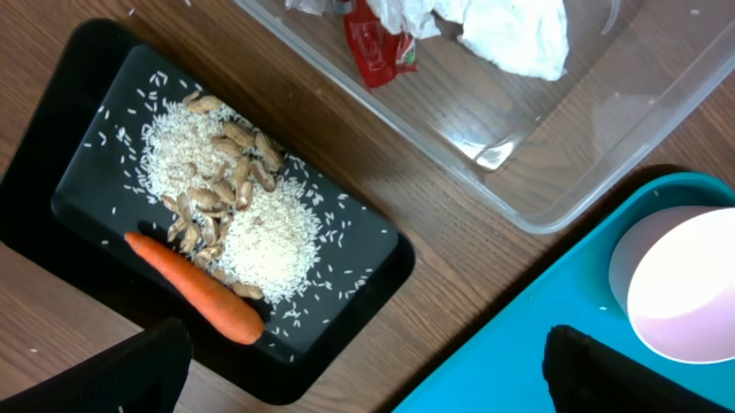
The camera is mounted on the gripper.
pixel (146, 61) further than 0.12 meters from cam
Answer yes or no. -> yes
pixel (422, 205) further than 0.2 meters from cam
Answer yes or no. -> yes
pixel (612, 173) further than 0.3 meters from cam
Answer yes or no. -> no
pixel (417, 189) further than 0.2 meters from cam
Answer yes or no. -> yes
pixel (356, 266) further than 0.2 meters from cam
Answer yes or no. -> yes
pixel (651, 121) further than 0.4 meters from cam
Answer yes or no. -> no
